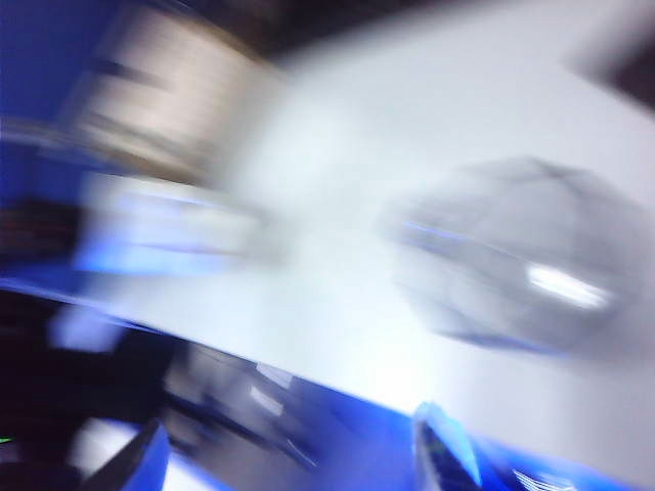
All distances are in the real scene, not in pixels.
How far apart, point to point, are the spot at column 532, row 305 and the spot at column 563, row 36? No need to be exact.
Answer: 18 centimetres
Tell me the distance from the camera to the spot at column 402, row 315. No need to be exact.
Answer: 32 centimetres
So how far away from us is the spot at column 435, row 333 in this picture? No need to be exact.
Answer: 30 centimetres
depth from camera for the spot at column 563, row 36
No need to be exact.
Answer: 31 centimetres
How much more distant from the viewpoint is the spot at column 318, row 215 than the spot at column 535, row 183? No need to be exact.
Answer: 12 centimetres
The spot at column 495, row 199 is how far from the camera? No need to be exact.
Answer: 30 centimetres
